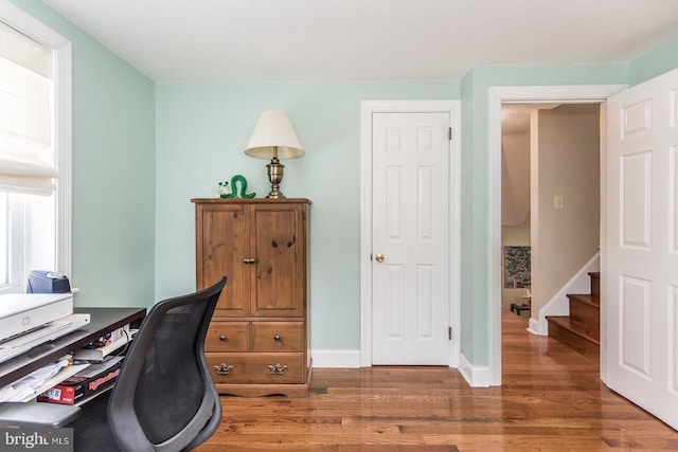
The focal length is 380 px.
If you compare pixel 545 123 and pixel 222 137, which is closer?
pixel 222 137

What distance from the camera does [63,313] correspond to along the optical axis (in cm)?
148

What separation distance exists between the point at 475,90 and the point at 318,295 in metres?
1.94

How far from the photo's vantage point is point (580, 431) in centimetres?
215

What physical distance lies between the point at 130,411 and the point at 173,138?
2.45 m

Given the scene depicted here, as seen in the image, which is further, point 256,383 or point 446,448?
point 256,383

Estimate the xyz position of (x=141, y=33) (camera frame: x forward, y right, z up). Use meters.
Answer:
(2.25, -1.17, 1.14)

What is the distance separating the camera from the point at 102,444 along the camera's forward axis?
1.14 meters

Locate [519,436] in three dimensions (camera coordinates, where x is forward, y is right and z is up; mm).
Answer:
(2092, 993, -1159)

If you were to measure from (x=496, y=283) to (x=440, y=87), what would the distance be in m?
1.57

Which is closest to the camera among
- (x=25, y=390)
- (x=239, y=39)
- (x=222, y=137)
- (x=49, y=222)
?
(x=25, y=390)

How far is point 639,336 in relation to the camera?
2.41 meters

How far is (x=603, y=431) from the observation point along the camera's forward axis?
7.04ft

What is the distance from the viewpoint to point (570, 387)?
2697mm

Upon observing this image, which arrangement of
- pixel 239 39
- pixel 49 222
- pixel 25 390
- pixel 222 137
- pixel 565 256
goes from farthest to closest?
pixel 565 256 > pixel 222 137 > pixel 239 39 > pixel 49 222 > pixel 25 390

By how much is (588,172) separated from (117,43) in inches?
169

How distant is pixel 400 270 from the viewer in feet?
10.1

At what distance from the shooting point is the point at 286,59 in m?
2.62

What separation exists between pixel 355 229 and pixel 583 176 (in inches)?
103

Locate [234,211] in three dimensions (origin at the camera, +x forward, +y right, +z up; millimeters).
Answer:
(2586, -709, 101)

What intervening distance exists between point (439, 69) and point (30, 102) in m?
2.48

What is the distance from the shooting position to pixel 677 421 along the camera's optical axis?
2133 mm

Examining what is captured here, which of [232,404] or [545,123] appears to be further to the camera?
[545,123]
